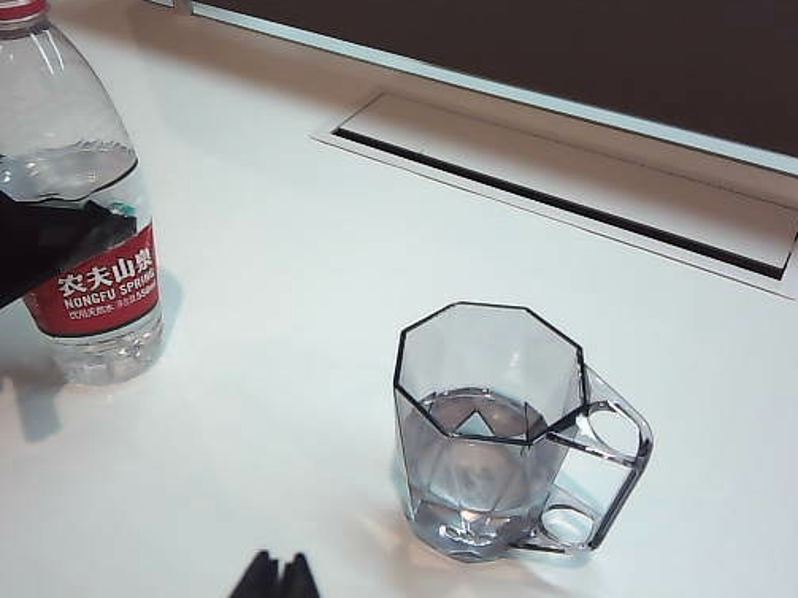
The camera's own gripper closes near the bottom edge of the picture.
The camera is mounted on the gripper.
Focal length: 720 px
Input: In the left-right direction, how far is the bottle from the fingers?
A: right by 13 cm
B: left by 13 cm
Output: B
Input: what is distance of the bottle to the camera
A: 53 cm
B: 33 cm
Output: B
